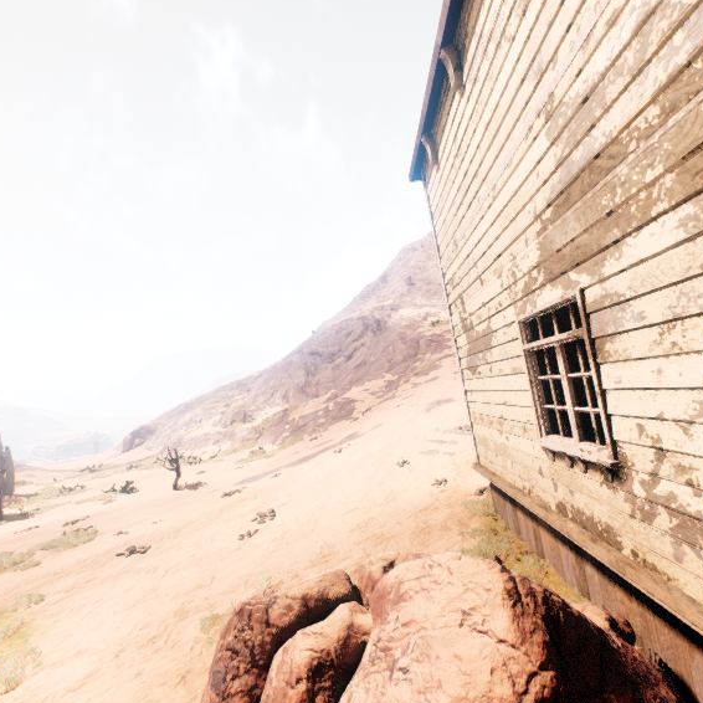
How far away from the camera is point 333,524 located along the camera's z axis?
8.86 m

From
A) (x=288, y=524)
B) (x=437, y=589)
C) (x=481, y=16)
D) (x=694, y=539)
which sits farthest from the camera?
(x=288, y=524)

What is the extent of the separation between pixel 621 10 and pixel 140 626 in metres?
8.52

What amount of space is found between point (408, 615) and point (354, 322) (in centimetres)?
3543

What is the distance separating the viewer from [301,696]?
2.07 metres

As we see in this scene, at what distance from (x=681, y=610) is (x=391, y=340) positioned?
28.3 meters

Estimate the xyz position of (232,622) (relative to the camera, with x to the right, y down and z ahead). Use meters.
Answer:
(-0.81, 1.86, 2.65)

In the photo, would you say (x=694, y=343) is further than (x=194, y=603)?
No

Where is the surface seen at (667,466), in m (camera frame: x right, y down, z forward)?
(2.18, 0.80, 2.65)

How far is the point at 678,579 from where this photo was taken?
106 inches

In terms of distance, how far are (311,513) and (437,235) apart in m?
7.26

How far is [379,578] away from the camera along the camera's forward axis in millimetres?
2791

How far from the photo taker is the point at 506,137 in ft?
14.2

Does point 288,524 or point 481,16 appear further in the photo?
point 288,524

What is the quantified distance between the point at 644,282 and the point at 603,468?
166 centimetres

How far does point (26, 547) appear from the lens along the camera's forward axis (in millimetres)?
11637

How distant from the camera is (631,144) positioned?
102 inches

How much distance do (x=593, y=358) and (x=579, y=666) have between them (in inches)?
89.0

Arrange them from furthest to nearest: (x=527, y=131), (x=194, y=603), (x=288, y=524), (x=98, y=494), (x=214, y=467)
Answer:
1. (x=214, y=467)
2. (x=98, y=494)
3. (x=288, y=524)
4. (x=194, y=603)
5. (x=527, y=131)

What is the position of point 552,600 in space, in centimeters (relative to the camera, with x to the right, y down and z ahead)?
(106, 131, 200)

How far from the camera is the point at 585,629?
6.71 feet

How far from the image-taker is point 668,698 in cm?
202
